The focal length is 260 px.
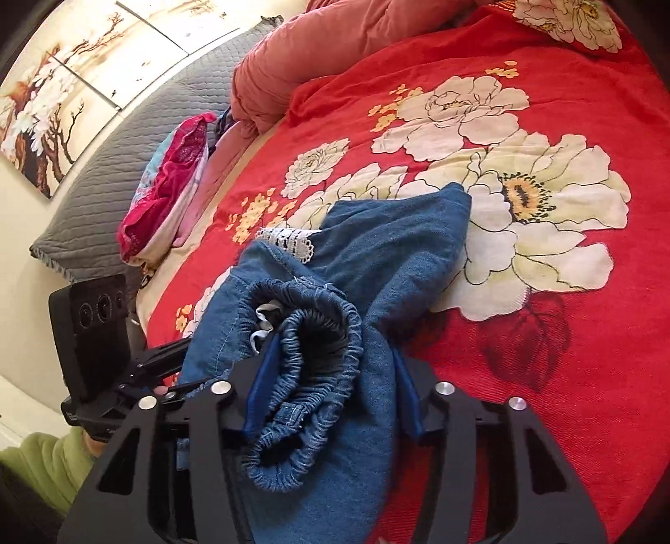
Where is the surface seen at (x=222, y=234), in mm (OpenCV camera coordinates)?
(-179, -66, 388)

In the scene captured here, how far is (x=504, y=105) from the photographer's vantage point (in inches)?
5.99

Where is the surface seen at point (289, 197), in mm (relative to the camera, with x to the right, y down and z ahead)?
(-53, -97, 308)

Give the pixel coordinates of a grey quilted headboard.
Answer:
(126,138)

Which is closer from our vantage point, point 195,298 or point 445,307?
point 445,307

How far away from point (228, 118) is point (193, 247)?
2.565 ft

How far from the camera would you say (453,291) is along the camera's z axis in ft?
0.374

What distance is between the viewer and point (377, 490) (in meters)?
0.072

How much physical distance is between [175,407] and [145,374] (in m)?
0.148

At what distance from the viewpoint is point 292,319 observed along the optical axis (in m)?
0.115

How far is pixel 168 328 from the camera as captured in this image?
334mm

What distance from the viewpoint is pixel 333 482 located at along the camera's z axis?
3.15 inches

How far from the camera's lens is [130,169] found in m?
0.795

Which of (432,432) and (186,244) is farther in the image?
(186,244)

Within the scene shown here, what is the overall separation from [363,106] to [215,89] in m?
1.198

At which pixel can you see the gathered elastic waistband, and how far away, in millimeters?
[310, 335], 119 millimeters

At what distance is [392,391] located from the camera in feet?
0.297

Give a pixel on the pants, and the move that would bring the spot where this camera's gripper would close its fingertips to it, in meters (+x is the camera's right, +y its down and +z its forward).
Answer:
[377,260], offset (0.022, -0.044, 0.001)

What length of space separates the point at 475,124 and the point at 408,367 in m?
0.202

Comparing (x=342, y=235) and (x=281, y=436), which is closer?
(x=281, y=436)
